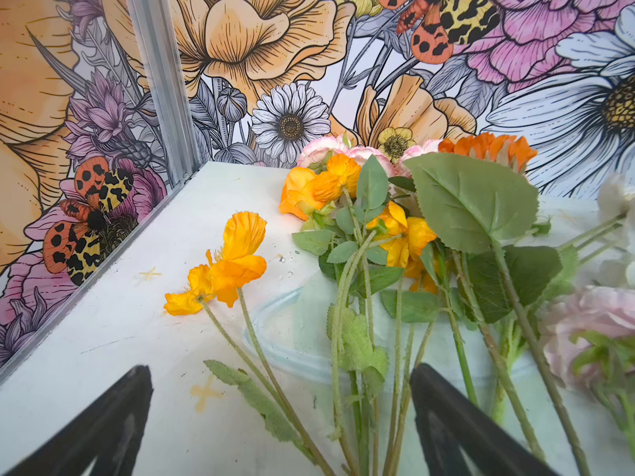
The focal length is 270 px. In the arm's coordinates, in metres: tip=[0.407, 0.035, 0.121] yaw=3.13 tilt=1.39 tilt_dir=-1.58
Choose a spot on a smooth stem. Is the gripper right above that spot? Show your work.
Smooth stem: pixel (305, 438)
Spot straight below the gripper: below the picture
Gap right in the picture ≈ 0.014 m
Gap up in the picture ≈ 0.009 m
Picture right, in the arm's axes = (cos(yaw), sin(yaw)) = (cos(3.13), sin(3.13)) = (-1.000, 0.012)
Picture up, in the arm's axes = (-sin(yaw), cos(yaw)) = (-0.012, -1.000)
Move = gap right * picture right + gap up * picture up = 0.014 * (-1.000, 0.012) + 0.009 * (-0.012, -1.000) = (-0.014, -0.009) m
Target = tip + move = (0.407, 0.035) + (-0.014, -0.009) = (0.393, 0.026) m
Length of the move = sqrt((-0.014)^2 + (-0.009)^2) = 0.017 m
Lined up (within 0.02 m)? 0.017 < 0.02, so yes
